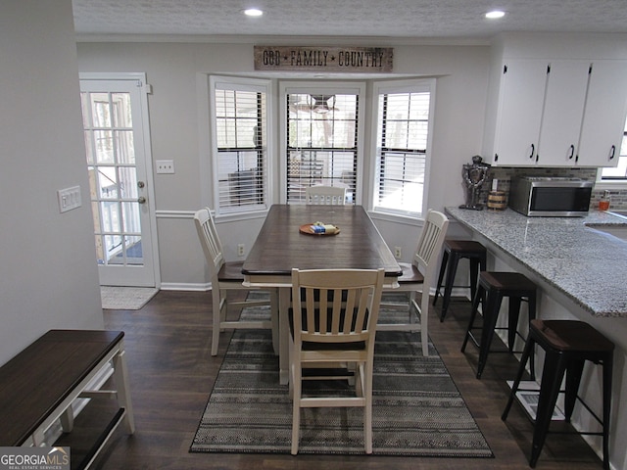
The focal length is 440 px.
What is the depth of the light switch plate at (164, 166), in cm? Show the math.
Edges: (155, 167), (174, 167)
Real size: about 17.9 cm
Size in the image = 174 - 155 = 19 px
Depth = focal length * real size / size in the image = 440 * 17.9 / 19 = 414.5 cm
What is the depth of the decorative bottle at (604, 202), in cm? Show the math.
Edges: (605, 190), (603, 211)
Real size: about 19.5 cm
Size in the image = sqrt((605 - 603)^2 + (211 - 190)^2) = 21 px
Depth = focal length * real size / size in the image = 440 * 19.5 / 21 = 408.6 cm
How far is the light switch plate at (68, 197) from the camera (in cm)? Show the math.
Edges: (57, 201), (81, 196)
Real size: about 13.3 cm
Size in the image = sqrt((81 - 57)^2 + (201 - 196)^2) = 25 px
Depth = focal length * real size / size in the image = 440 * 13.3 / 25 = 234.1 cm
